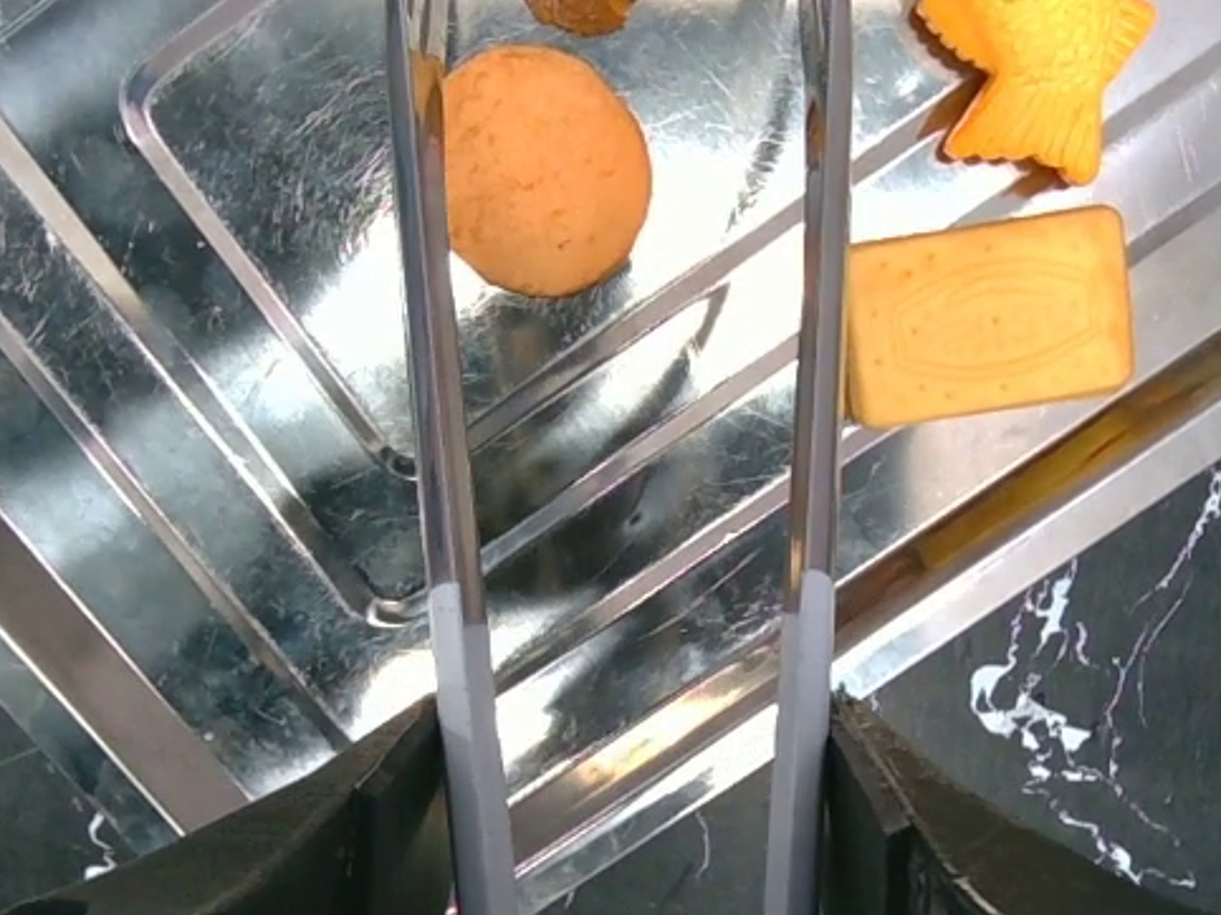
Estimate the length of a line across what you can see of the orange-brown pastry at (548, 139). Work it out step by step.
Actual size: about 4.3 cm
Opposite edges: (548, 49), (548, 296)
Size in pixels = 296 - 49 = 247 px
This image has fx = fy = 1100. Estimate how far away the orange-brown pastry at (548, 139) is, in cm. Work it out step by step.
Distance = focal length * actual size / size in pixels = 1100 * 4.3 / 247 = 19.1 cm
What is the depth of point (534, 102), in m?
0.194
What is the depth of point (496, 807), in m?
0.126
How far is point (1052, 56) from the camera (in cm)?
19.6
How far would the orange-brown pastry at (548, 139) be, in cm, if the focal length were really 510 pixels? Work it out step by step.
Distance = focal length * actual size / size in pixels = 510 * 4.3 / 247 = 8.9 cm
